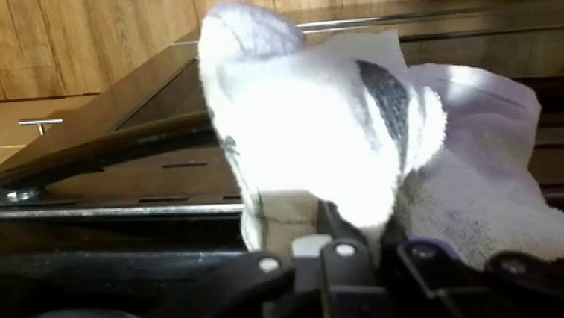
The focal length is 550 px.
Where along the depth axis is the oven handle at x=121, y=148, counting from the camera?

Maybe 15.3 in.

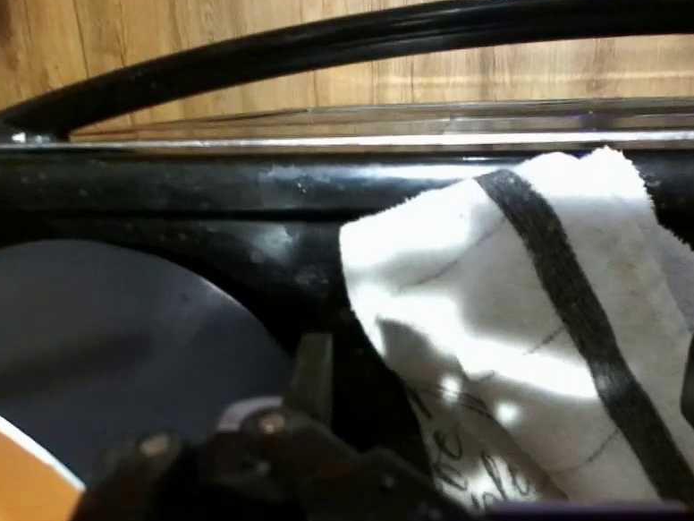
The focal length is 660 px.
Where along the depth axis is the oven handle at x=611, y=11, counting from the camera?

Maybe 11.0 in.

